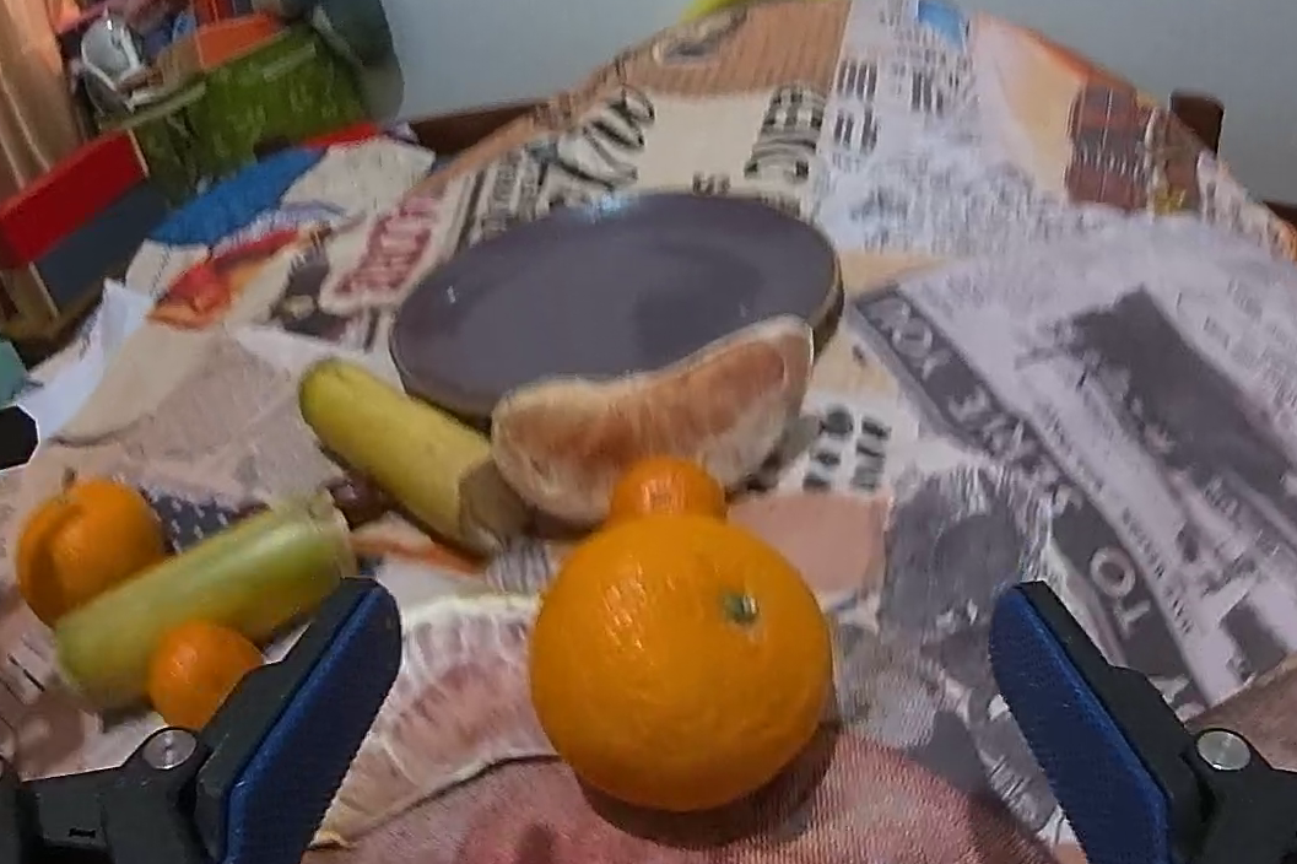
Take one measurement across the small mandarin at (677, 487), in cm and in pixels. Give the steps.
Real size: about 3.1 cm
Edge pixels: (611, 492), (719, 484)
Size in the image = sqrt((719 - 611)^2 + (492 - 484)^2) = 108 px
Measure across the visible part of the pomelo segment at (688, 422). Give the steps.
Real size: about 9.8 cm
Edge pixels: (499, 473), (806, 391)
Size in the image = sqrt((806 - 499)^2 + (473 - 391)^2) = 318 px
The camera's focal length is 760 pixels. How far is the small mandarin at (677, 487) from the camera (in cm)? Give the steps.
Distance from the camera = focal length * real size / size in the image = 760 * 3.1 / 108 = 21.8 cm
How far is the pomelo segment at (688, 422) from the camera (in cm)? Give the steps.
Distance from the camera = focal length * real size / size in the image = 760 * 9.8 / 318 = 23.4 cm
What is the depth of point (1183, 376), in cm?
26.3
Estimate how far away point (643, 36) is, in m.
1.47
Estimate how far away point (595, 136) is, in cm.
50.8
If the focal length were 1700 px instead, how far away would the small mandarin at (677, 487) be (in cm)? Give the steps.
Distance from the camera = focal length * real size / size in the image = 1700 * 3.1 / 108 = 48.8 cm
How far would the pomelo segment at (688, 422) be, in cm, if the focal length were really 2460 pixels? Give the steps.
Distance from the camera = focal length * real size / size in the image = 2460 * 9.8 / 318 = 75.8 cm
